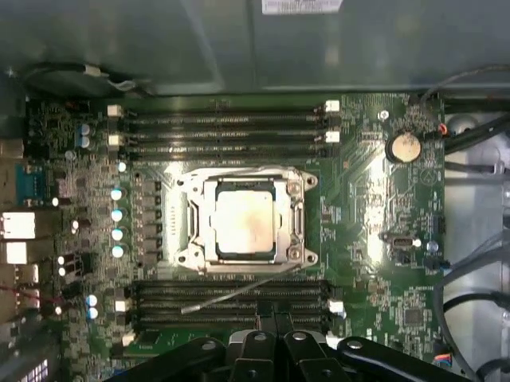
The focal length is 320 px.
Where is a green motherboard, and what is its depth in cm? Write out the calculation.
Location: (112, 158)
Edges: (56, 241), (443, 228)
Apparent size = √((443 - 56)² + (241 - 228)²) = 387 px
Real size ≈ 28.1 cm
Depth = focal length · real size / apparent size = 320 · 28.1 / 387 = 23.2 cm
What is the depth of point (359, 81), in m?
0.21
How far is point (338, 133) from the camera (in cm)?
20.8
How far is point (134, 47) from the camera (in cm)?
15.9
